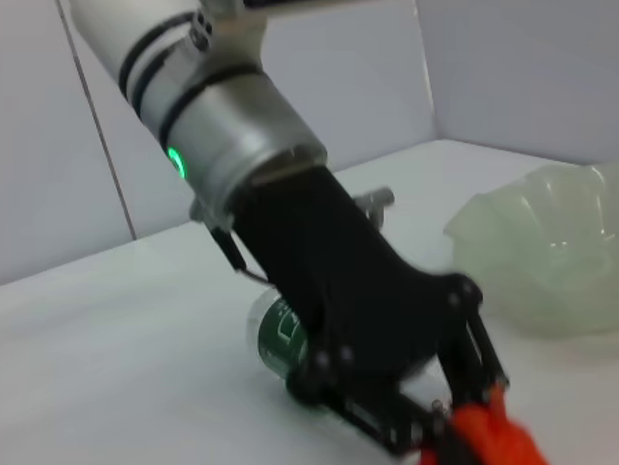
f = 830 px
1. Depth check: which is nearer the camera, pixel [256, 391] or pixel [323, 120]? Answer in a sentence.
From the camera's viewpoint, the closer of pixel [256, 391] and pixel [323, 120] is pixel [256, 391].
2. How far does pixel [571, 59] sit from pixel [323, 120]? Report lengths in centimeters. Answer in a sentence.
As the crow flies, pixel [323, 120] to pixel [571, 59] is 30.8 centimetres.
3. Of pixel [571, 59] and pixel [484, 292], is the latter farther from the camera?
No.
4. Say the depth of pixel [356, 39]. Report lengths in centimeters. Answer in a sentence.
In this image, the depth of pixel [356, 39] is roughly 100.5 centimetres.
5. Depth reading at pixel [424, 63]? Report lengths in centimeters. Answer in a sentence.
Pixel [424, 63] sits 104.4 centimetres from the camera.
